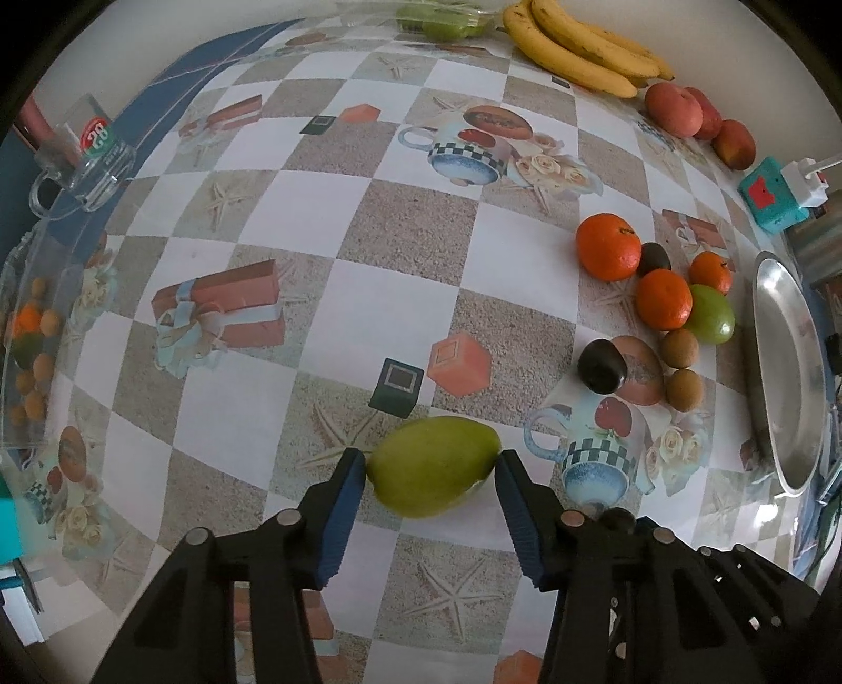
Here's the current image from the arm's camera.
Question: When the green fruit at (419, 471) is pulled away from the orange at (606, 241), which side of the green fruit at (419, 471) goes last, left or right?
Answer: Right.

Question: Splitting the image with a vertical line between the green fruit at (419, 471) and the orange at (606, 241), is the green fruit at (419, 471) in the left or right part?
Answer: Left.

